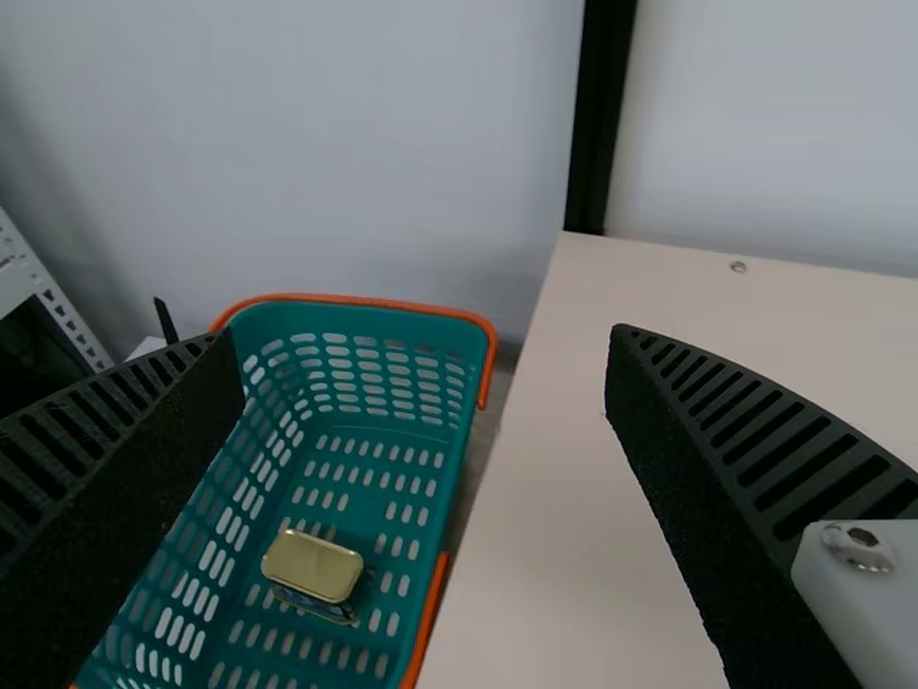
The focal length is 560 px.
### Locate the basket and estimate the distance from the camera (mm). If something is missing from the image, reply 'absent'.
(310,429), 663 mm

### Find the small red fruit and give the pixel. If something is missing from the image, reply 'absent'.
absent

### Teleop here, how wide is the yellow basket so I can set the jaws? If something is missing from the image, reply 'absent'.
absent

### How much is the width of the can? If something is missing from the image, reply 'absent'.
Something like 63 mm.

